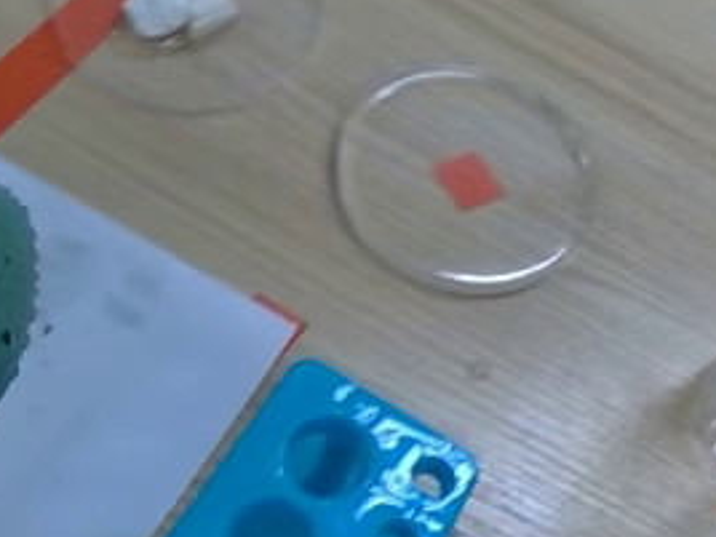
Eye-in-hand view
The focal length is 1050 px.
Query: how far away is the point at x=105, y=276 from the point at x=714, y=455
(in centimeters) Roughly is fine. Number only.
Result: 20
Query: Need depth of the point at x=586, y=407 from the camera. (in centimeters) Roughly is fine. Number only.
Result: 34
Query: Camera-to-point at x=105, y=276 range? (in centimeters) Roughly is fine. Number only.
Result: 34
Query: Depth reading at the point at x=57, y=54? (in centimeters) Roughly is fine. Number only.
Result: 37
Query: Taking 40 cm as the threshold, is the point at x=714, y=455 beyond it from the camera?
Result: no
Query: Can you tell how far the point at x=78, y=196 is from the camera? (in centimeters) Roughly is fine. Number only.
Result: 35
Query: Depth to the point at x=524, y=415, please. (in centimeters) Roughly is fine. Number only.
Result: 33
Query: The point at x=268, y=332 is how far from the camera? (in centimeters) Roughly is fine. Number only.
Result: 33
